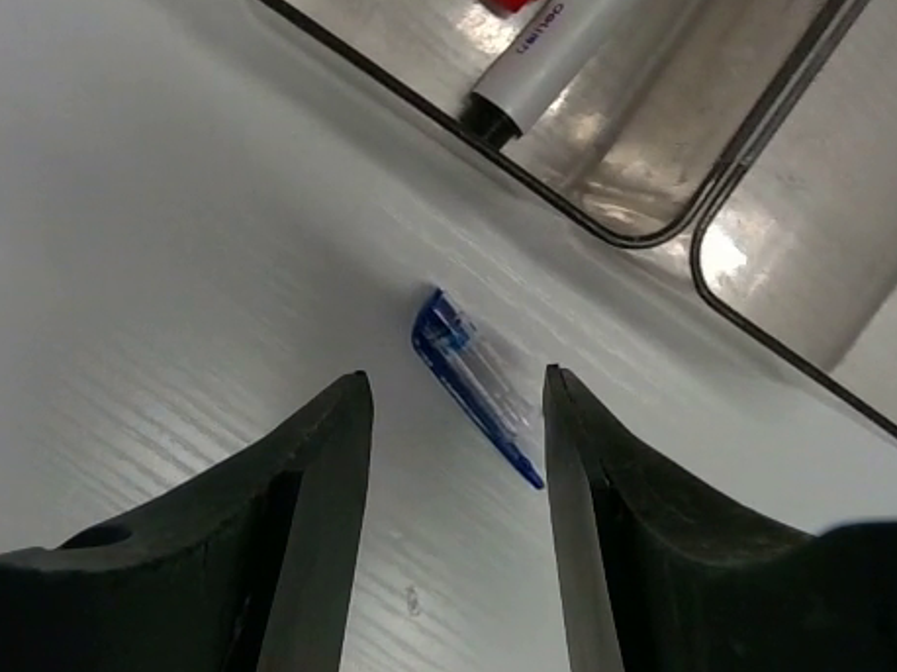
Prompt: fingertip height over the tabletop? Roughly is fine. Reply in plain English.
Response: I'd estimate 18 mm.

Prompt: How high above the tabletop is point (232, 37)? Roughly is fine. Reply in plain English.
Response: Its height is 0 mm.

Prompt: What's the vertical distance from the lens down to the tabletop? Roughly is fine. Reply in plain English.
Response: The camera is at 159 mm.

